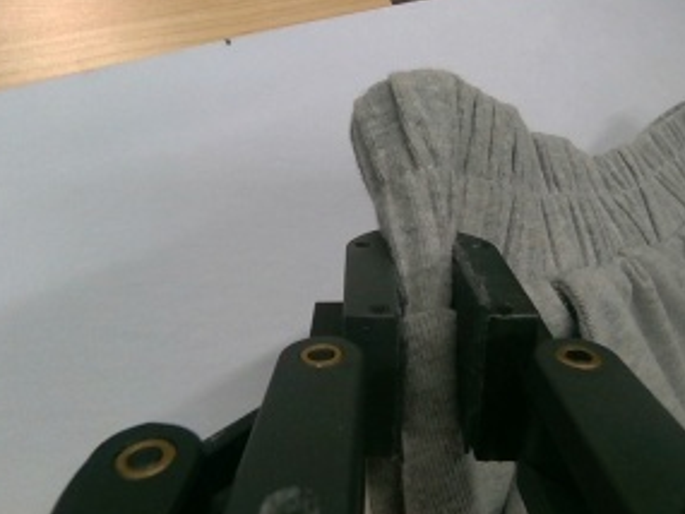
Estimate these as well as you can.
Query: the depth at the spot at <181, 241>?
1. 0.178 m 2. 0.371 m 3. 0.041 m 4. 0.086 m
Result: 1
Query: For this image, determine the depth of the spot at <465, 491>.
1. 0.093 m 2. 0.154 m
Result: 1
Query: How far does the camera sit from the spot at <328, 102>?
1. 0.063 m 2. 0.230 m 3. 0.150 m 4. 0.097 m
Result: 2
